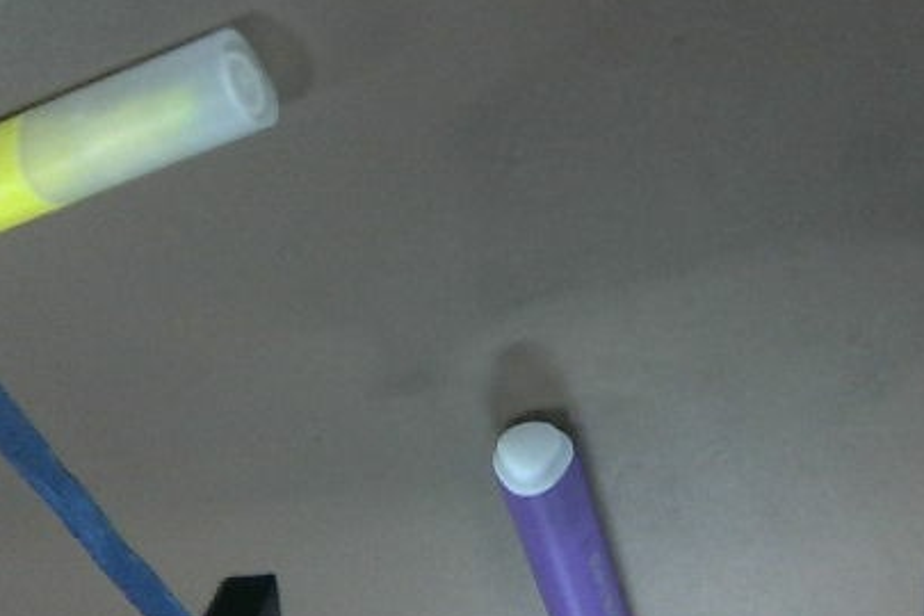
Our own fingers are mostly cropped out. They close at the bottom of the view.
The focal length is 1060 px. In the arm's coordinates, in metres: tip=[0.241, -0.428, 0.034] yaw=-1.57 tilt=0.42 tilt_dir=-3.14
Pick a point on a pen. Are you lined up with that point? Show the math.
Pen: at (585, 598)
Spot straight below the gripper: (580, 398)
Gap right in the picture ≈ 0.001 m
Gap up in the picture ≈ -0.044 m
Picture right, in the arm's axes = (cos(yaw), sin(yaw)) = (cos(-1.57), sin(-1.57)) = (0.001, -1.000)
Picture up, in the arm's axes = (-sin(yaw), cos(yaw)) = (1.000, 0.001)
Move = gap right × picture right + gap up × picture up = 0.001 × (0.001, -1.000) + (-0.044) × (1.000, 0.001) = (-0.044, -0.001) m
Target = tip + move = (0.241, -0.428) + (-0.044, -0.001) = (0.197, -0.429) m
Distance to move = √((-0.044)² + (-0.001)²) = 0.044 m
Lined up (within 0.02 m)? 0.044 ≥ 0.02, so no
